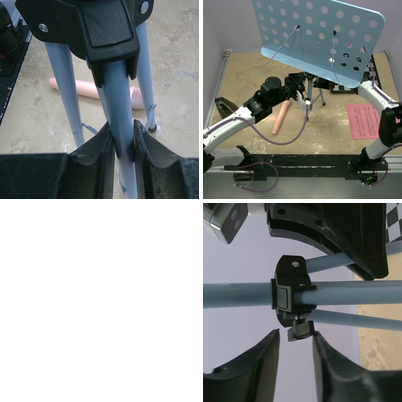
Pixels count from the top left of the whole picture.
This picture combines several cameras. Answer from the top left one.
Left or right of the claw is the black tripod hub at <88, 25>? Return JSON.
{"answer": "left"}
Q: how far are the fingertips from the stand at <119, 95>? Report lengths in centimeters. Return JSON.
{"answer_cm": 6.5}
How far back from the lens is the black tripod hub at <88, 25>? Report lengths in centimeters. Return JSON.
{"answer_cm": 7.4}
